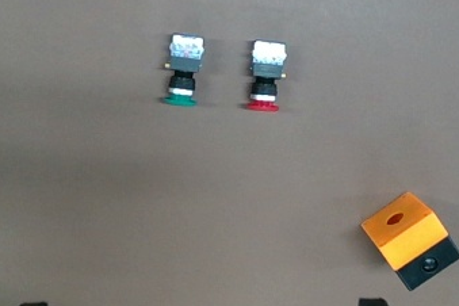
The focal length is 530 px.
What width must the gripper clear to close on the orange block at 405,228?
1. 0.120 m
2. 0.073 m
2
